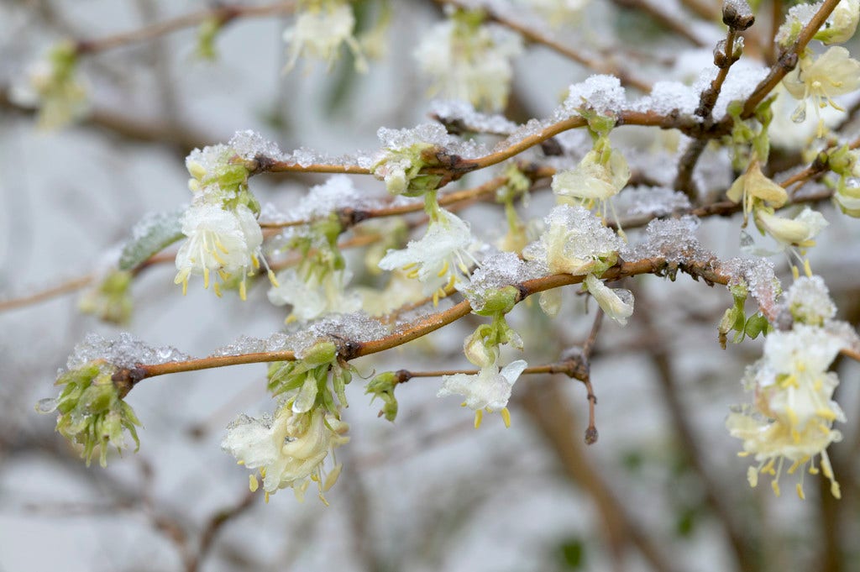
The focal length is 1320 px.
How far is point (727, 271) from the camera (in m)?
0.184
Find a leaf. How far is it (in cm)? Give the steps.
Location: (150, 238)
Opposite edges: (119, 264), (183, 211)
Size in pixels = √((183 − 119)² + (264 − 211)²) = 83 px
Real size ≈ 1.5 cm
Distance from the camera = focal length × real size ÷ size in pixels = 1320 × 1.5 ÷ 83 = 23.9 cm
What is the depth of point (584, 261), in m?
0.186
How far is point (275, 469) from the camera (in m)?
0.189
